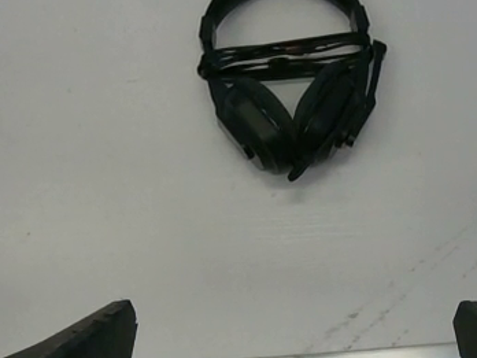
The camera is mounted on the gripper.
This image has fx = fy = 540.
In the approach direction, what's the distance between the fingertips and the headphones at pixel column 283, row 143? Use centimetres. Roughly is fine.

26 centimetres ahead.

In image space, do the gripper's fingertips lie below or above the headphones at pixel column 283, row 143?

The gripper's fingertips appear below the headphones at pixel column 283, row 143 in the photo.

